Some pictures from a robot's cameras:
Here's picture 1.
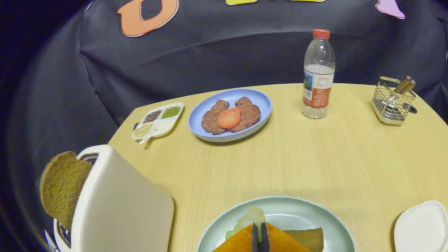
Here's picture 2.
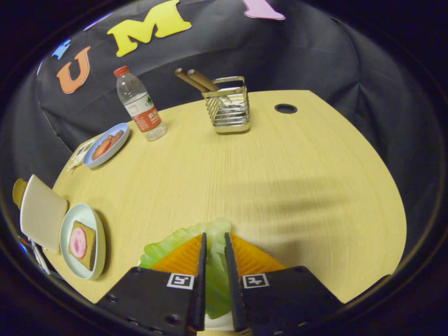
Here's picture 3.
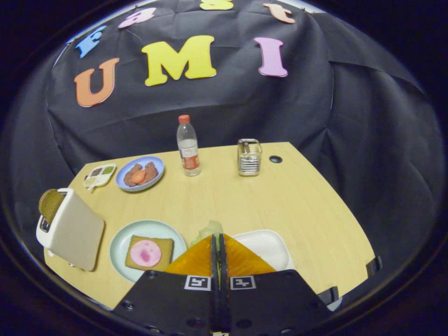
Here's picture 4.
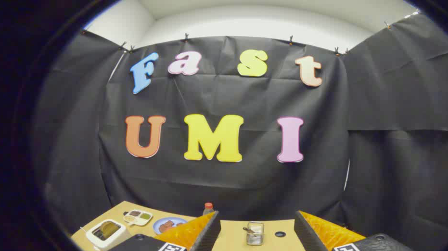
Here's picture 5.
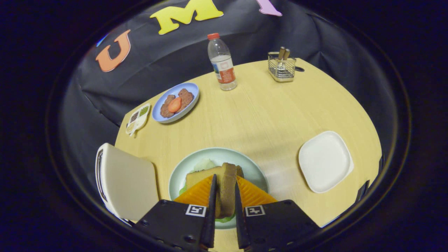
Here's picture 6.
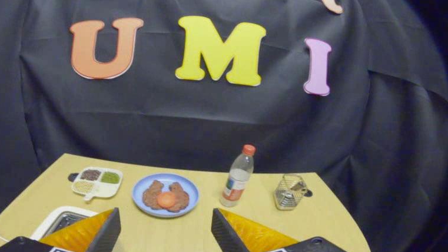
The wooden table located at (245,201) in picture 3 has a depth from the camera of forty-one centimetres.
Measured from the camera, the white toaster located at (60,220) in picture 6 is nineteen centimetres away.
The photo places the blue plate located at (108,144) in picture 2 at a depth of thirty-five centimetres.
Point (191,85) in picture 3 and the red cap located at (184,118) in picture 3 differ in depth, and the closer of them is the red cap located at (184,118) in picture 3.
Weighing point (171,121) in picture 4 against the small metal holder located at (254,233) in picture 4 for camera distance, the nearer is the small metal holder located at (254,233) in picture 4.
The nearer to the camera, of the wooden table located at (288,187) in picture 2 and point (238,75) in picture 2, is the wooden table located at (288,187) in picture 2.
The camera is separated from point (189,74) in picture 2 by sixteen centimetres.
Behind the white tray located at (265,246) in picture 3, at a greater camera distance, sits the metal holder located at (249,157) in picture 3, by twenty-two centimetres.
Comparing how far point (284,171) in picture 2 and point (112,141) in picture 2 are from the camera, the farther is point (112,141) in picture 2.
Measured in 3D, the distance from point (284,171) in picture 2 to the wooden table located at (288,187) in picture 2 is three centimetres.
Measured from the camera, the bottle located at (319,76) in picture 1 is twenty-eight centimetres away.
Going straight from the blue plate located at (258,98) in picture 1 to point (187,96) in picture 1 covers twenty-eight centimetres.
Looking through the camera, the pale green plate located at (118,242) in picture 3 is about twenty-five centimetres away.
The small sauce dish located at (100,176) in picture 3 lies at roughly forty-eight centimetres from the camera.
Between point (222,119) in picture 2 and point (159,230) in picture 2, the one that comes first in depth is point (159,230) in picture 2.
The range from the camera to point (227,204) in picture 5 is nine centimetres.
